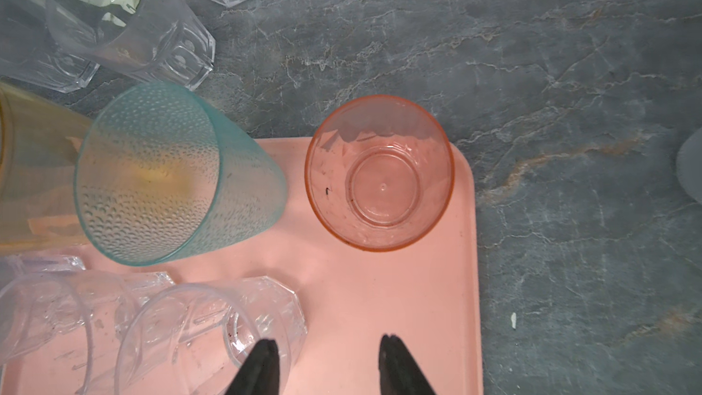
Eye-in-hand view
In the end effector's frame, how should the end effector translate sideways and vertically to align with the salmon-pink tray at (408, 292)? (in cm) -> Move the gripper 5.8 cm right and 8.1 cm down.
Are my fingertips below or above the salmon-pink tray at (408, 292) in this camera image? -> In the camera image, the fingertips are below the salmon-pink tray at (408, 292).
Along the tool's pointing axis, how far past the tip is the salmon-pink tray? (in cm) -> Something like 9.8 cm.
